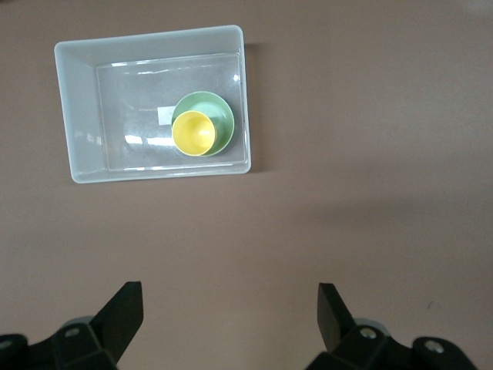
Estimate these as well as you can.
grip width for the cup at (x=192, y=129) (millimetres): 77
the cup at (x=192, y=129) → the white sticker at (x=165, y=112) length (millimetres): 104
